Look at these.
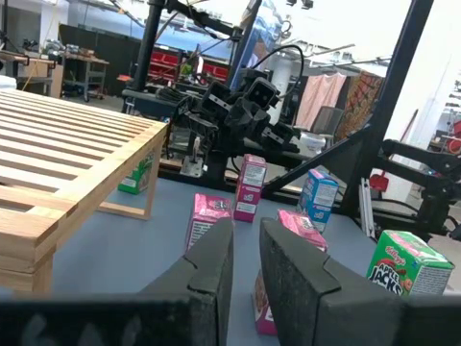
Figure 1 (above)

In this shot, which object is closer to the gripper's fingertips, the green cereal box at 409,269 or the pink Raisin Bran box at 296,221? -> The pink Raisin Bran box
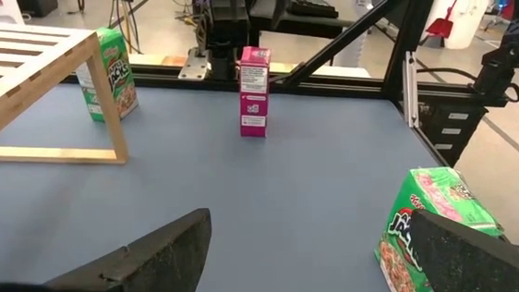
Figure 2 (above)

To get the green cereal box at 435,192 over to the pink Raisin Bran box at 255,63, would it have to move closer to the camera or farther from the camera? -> Farther
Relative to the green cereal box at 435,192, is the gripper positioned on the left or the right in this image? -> Left
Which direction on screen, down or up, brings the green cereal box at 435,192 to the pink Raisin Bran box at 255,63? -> Up
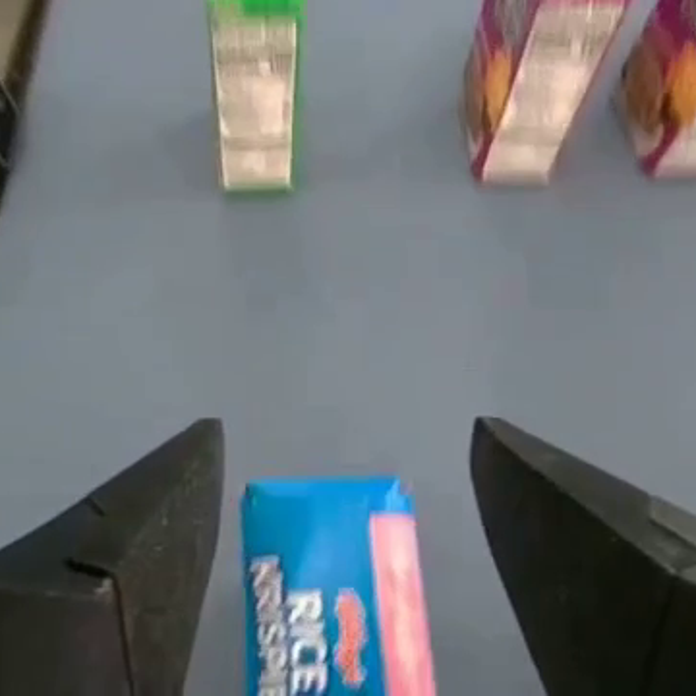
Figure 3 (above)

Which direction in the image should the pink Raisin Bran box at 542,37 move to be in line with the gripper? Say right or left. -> Left
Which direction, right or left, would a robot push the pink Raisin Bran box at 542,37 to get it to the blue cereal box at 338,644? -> Left
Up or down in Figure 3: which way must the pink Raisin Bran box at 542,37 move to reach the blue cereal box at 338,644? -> Down
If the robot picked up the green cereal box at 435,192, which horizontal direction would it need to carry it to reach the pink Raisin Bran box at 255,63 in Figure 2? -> Left
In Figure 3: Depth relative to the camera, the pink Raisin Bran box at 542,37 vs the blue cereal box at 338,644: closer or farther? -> Farther
